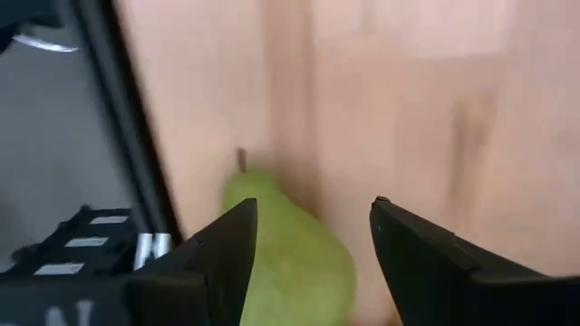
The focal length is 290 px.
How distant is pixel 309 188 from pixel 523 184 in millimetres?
128

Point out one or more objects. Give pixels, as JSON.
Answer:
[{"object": "green pear", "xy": [285, 249]}]

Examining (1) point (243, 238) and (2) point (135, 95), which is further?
(2) point (135, 95)

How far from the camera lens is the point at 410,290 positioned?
78mm

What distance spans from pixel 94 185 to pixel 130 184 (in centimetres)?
88.4

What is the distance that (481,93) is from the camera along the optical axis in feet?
0.494

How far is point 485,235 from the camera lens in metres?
0.191

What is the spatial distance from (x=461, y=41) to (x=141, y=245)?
0.728 ft

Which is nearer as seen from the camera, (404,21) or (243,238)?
(243,238)

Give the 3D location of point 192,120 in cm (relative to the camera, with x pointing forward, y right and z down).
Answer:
(16.4, -5.5, -2.4)

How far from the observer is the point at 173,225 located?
0.196 metres

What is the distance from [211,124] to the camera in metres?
0.164

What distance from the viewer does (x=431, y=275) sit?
6.9 cm

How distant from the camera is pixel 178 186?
18.4 cm

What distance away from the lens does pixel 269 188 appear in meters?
0.172

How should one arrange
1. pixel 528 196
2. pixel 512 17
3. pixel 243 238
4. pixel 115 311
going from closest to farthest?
pixel 115 311
pixel 243 238
pixel 512 17
pixel 528 196

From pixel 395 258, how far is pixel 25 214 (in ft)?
4.213

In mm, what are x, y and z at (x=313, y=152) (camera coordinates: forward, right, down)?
(169, 14, -6)
